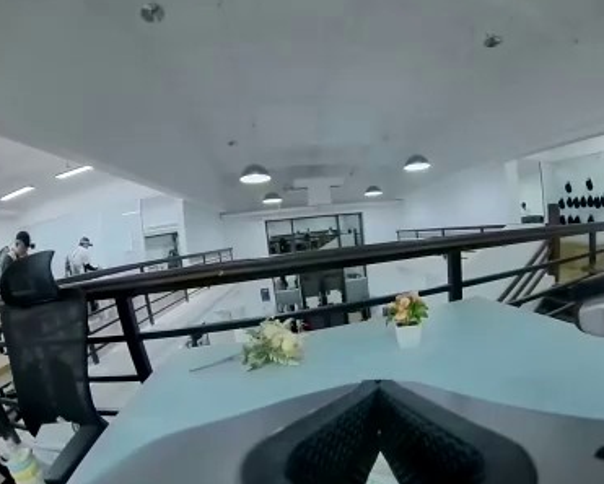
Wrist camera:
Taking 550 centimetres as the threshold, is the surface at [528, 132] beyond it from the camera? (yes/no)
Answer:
no
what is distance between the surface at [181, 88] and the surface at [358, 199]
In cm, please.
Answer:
Estimated: 501.1 centimetres.
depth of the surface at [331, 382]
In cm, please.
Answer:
It's 48.3 centimetres away.
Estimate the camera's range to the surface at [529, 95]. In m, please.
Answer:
2.191 metres from the camera.
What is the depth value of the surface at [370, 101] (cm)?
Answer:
376.0 centimetres from the camera.
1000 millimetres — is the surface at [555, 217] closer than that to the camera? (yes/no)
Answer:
no
